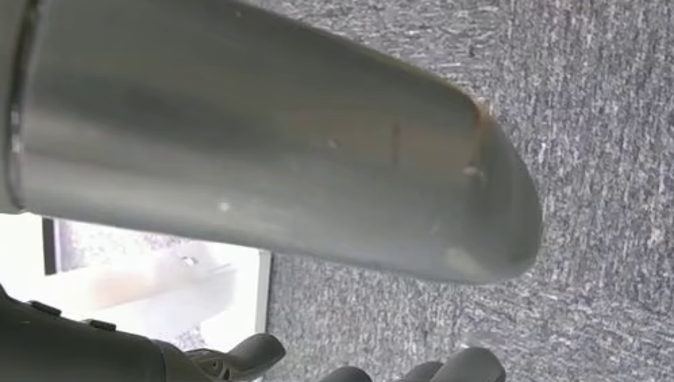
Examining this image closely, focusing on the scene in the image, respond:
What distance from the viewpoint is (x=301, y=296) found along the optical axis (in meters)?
0.951

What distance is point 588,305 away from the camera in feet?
1.805

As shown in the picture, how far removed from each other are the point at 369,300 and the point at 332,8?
1.348 feet

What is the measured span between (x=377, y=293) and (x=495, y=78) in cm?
33.6

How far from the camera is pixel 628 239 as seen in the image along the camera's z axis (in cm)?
51.4

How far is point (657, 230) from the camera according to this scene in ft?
1.618

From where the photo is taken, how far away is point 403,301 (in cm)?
76.2

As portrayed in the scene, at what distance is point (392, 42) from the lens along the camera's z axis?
2.428 ft

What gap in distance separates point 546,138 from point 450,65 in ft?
0.496

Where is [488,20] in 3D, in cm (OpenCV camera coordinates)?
(15.9, -17.7, 62.0)

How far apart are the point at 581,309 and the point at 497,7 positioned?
31.7 centimetres

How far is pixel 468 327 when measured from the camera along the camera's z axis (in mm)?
674

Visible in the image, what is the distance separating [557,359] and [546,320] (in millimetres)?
41

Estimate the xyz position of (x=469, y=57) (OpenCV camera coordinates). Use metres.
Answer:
(0.145, -0.145, 0.643)

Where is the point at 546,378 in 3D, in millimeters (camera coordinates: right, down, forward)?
(220, 197, 593)

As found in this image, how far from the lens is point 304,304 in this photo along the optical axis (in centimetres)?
94.8

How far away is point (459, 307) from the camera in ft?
2.237

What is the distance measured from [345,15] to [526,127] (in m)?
0.332
